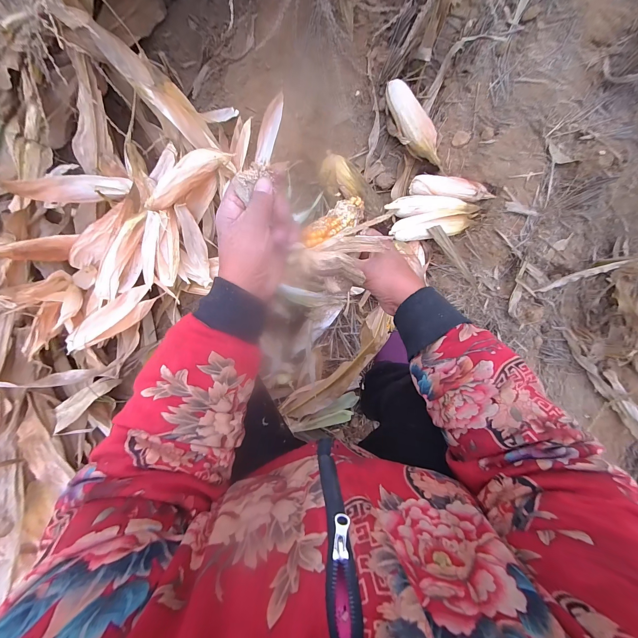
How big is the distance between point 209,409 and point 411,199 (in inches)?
27.15

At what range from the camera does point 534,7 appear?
751 millimetres

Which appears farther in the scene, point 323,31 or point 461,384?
point 323,31

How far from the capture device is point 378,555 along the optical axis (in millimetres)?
185

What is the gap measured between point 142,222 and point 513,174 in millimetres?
917

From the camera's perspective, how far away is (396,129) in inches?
28.67

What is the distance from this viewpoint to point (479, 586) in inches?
6.77

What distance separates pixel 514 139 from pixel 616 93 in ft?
0.954

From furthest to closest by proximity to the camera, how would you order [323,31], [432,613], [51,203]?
1. [323,31]
2. [51,203]
3. [432,613]

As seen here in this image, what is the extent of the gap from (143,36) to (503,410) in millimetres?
1100

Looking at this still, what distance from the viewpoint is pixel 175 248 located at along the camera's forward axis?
1.739ft

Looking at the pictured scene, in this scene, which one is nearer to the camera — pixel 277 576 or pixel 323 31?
pixel 277 576

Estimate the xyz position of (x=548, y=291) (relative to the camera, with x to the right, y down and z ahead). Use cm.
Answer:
(58.2, -6.9, 68.1)

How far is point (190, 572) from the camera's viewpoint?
0.576 ft

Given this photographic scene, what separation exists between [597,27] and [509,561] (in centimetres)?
131.3

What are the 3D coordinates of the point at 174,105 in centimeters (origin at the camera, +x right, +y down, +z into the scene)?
(-26.4, -39.1, 49.0)

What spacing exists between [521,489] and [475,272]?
61.1 centimetres

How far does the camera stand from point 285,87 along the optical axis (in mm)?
685

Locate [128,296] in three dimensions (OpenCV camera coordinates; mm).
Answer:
(-386, -45, 544)

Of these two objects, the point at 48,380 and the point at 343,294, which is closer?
the point at 48,380

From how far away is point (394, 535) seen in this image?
0.213 metres

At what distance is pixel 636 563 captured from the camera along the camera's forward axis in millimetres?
158

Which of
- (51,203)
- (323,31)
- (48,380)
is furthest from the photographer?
(323,31)
